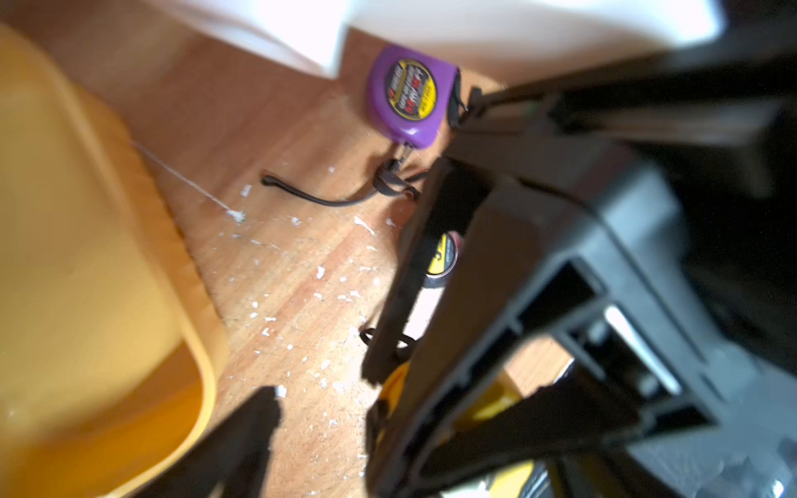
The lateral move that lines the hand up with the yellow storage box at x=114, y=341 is 8.3in left.
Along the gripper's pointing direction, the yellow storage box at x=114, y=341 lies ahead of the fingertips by 3.6in.
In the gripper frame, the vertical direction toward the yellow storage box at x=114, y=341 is down.
